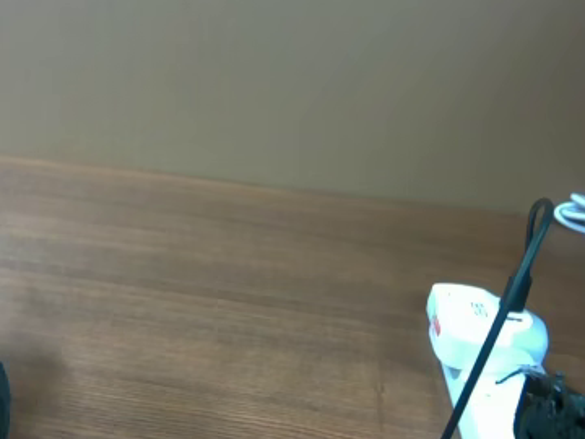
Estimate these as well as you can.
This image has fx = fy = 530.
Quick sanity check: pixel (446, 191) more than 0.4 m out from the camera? yes
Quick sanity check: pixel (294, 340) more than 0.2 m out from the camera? yes
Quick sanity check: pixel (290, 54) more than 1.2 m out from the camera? no
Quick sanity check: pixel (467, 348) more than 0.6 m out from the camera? no
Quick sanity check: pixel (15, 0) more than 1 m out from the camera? no
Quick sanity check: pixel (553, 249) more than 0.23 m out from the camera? yes
